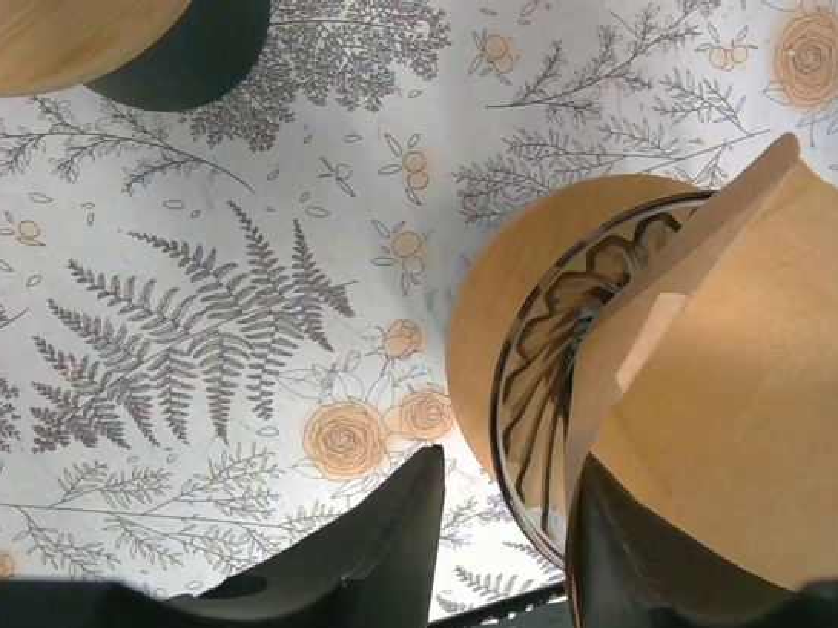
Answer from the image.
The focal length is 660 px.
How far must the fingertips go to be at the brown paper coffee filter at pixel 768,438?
Measured from the fingertips, the brown paper coffee filter at pixel 768,438 is 6.6cm away.
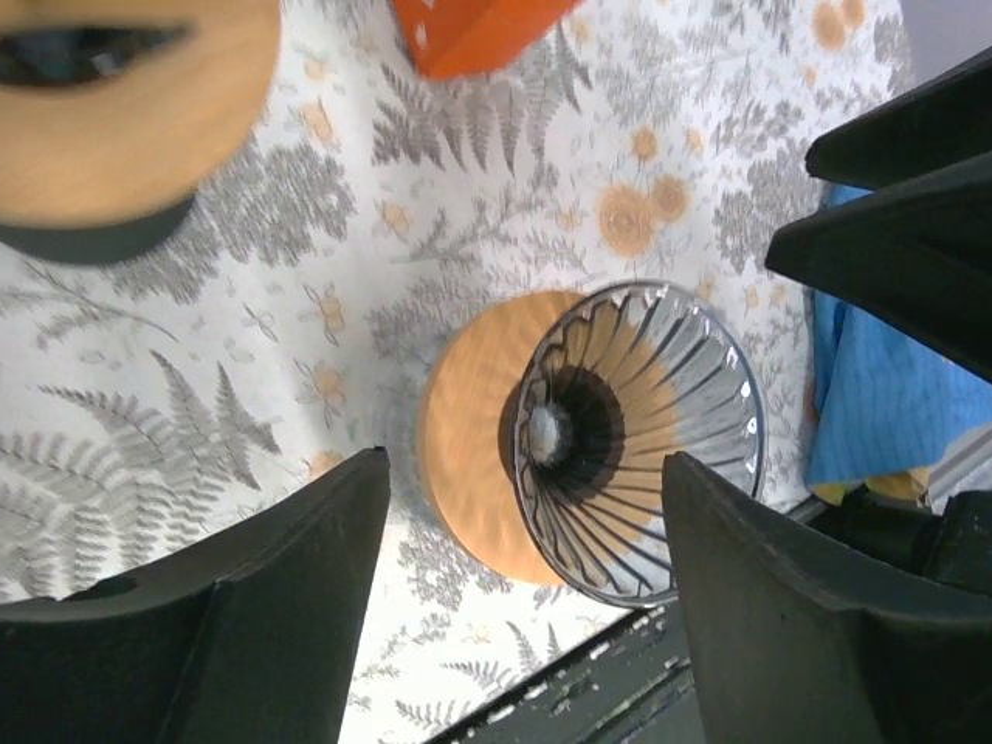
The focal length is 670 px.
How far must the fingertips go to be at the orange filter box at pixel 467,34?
Measured from the fingertips, the orange filter box is 25.0cm away.
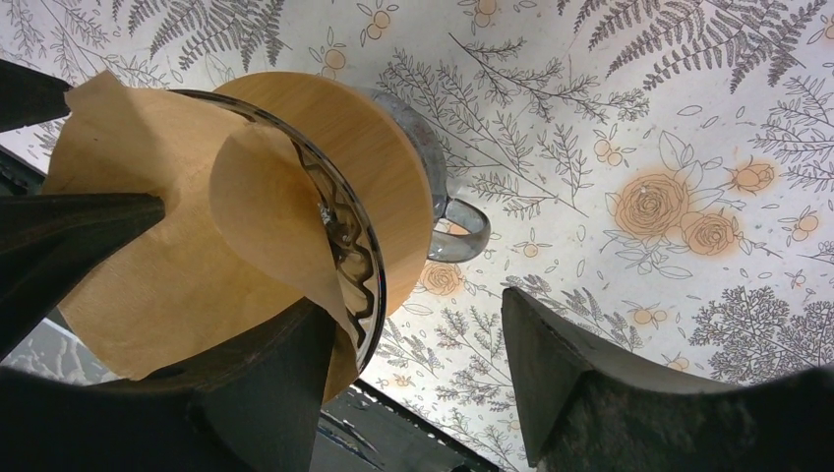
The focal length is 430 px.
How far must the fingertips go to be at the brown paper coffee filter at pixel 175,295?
Measured from the fingertips, the brown paper coffee filter at pixel 175,295 is 8.9cm away.
